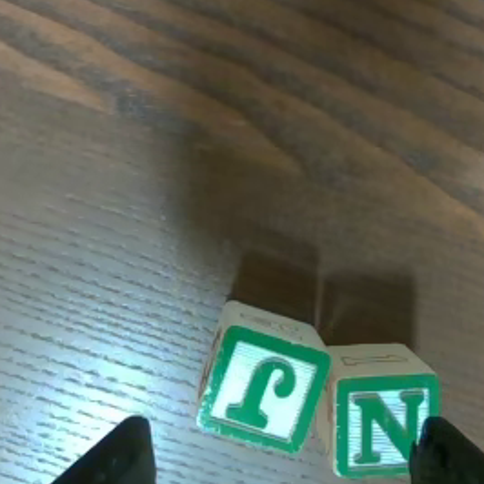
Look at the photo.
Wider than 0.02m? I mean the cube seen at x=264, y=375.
yes

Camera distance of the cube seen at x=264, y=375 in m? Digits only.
0.157

